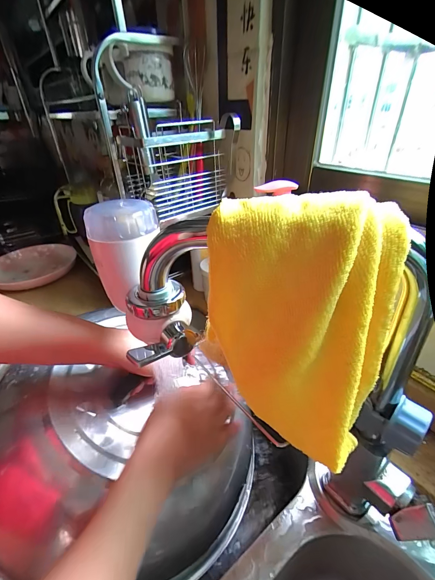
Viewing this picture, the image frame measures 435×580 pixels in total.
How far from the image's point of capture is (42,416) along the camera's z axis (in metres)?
0.312

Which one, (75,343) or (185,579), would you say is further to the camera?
(185,579)

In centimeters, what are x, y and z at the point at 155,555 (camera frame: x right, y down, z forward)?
(-6.2, 26.7, 28.1)

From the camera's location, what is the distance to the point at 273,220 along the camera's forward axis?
0.536 feet

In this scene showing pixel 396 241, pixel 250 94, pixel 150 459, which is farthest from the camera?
pixel 250 94

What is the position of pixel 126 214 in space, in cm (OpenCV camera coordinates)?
(-7.5, -6.2, 23.0)

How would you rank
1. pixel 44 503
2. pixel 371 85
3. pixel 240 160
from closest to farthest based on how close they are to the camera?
pixel 44 503 < pixel 240 160 < pixel 371 85

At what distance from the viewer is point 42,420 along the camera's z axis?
0.311 m

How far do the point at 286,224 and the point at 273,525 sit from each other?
33.5 cm

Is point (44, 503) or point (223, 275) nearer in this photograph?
point (223, 275)

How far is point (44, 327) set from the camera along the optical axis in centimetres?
26.1

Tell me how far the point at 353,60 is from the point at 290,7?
0.227m

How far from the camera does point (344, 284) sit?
0.153m

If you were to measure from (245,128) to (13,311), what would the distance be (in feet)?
1.329

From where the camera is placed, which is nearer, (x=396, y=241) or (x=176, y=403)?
(x=396, y=241)

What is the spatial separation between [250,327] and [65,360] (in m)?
0.202

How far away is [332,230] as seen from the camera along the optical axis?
0.154m

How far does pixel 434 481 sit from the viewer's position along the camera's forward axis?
31.0 centimetres

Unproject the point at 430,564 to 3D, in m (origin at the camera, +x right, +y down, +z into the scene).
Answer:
(0.208, 0.267, 0.274)

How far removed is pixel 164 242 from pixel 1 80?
6.256 feet

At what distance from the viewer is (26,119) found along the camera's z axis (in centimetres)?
159.7

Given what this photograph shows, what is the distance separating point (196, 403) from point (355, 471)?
0.705 feet

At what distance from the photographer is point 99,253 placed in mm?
242
